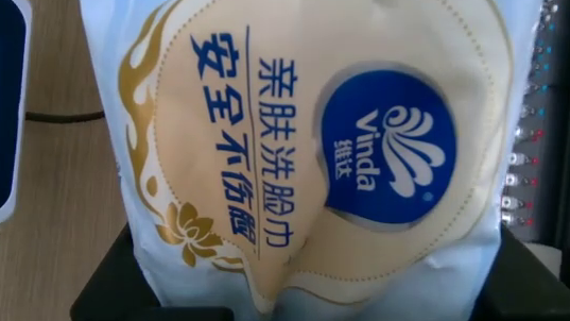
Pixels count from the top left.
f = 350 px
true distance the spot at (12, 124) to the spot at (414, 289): 6.1 in
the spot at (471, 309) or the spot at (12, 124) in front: the spot at (471, 309)
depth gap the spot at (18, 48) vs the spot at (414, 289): 2.4 in
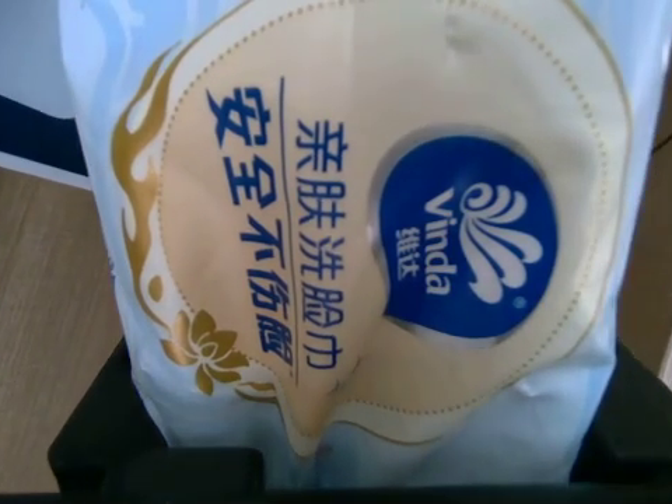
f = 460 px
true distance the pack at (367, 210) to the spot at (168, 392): 1.6 in
